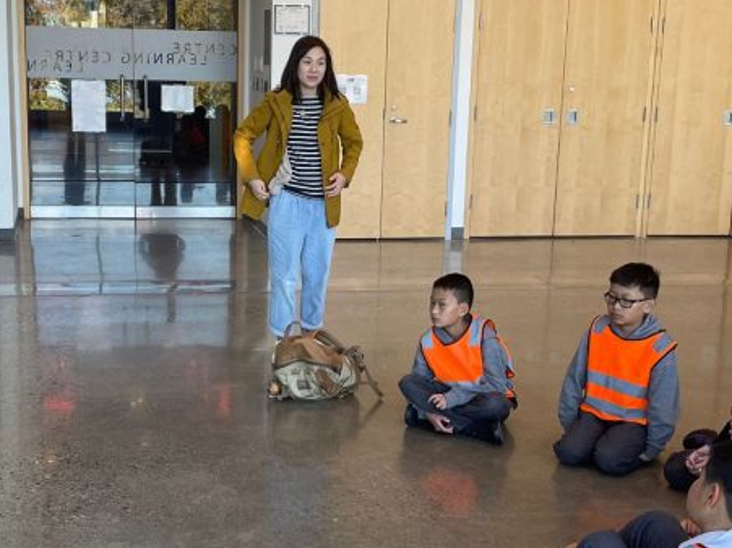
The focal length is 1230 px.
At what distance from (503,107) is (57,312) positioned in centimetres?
474

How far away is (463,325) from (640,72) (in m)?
6.28

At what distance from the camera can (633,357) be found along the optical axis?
15.6 ft

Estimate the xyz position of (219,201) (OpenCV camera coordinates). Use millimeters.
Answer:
(-1413, -694, 11893)

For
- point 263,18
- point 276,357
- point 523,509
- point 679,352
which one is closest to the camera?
point 523,509

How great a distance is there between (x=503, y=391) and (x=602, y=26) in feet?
20.6

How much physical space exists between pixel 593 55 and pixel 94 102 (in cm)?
444

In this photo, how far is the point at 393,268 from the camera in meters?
9.20

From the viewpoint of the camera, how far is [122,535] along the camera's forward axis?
400 cm

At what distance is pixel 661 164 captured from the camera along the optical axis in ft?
36.2

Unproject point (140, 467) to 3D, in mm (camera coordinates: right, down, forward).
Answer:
(-868, 746, 4665)

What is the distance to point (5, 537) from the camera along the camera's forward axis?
3951 millimetres

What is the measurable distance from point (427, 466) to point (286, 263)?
1729 mm

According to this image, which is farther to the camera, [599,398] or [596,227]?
[596,227]

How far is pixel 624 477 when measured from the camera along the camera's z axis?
474 cm

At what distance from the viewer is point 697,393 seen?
6.00 metres

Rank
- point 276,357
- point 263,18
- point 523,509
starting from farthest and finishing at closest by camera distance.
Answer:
point 263,18 → point 276,357 → point 523,509

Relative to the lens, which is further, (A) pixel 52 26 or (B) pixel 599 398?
(A) pixel 52 26

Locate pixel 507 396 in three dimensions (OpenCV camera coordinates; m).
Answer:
(0.58, 0.51, 5.07)

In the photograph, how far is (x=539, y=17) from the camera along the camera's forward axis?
10.5m

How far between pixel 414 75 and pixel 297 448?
592cm

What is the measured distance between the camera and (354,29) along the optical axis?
33.3ft

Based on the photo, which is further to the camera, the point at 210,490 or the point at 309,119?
the point at 309,119
